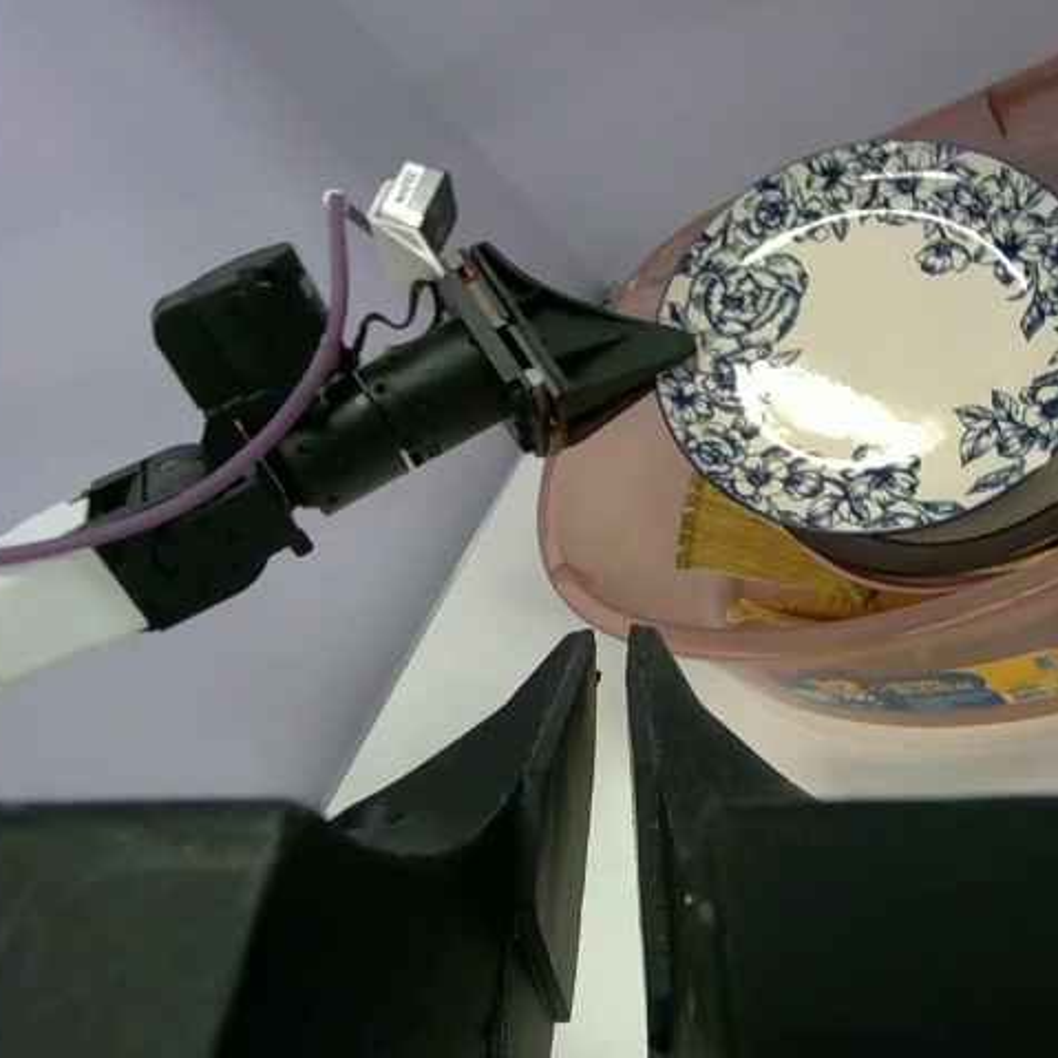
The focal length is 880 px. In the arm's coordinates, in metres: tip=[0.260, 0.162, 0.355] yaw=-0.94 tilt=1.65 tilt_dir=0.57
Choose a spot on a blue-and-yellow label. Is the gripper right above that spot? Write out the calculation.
Blue-and-yellow label: pixel (937, 688)
Where the gripper would land: right of the image
Error right in the image ≈ -0.017 m
Error up in the image ≈ 0.141 m
Image right, in the arm's axes = (cos(yaw), sin(yaw)) = (cos(-0.94), sin(-0.94)) = (0.590, -0.808)
Image up, in the arm's axes = (-sin(yaw), cos(yaw)) = (0.808, 0.590)
Move = error right × image right + error up × image up = -0.017 × (0.590, -0.808) + 0.141 × (0.808, 0.590) = (0.104, 0.097) m
New position = tip + move = (0.260, 0.162) + (0.104, 0.097) = (0.364, 0.259) m
Distance to move = √(0.104² + 0.097²) = 0.142 m
Lined up (within 0.02 m)? 0.142 ≥ 0.02, so no
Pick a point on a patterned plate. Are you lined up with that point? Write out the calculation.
Patterned plate: pixel (882, 308)
Where the gripper would land: right of the image
Error right in the image ≈ 0.040 m (as if seen from straight overhead; perspective puts the point's pixel left of the landing spot)
Error up in the image ≈ 0.253 m
Image right, in the arm's axes = (cos(yaw), sin(yaw)) = (cos(-0.94), sin(-0.94)) = (0.590, -0.808)
Image up, in the arm's axes = (-sin(yaw), cos(yaw)) = (0.808, 0.590)
Move = error right × image right + error up × image up = 0.040 × (0.590, -0.808) + 0.253 × (0.808, 0.590) = (0.228, 0.117) m
New position = tip + move = (0.260, 0.162) + (0.228, 0.117) = (0.488, 0.279) m
Distance to move = √(0.228² + 0.117²) = 0.256 m
Lined up (within 0.02 m)? 0.256 ≥ 0.02, so no
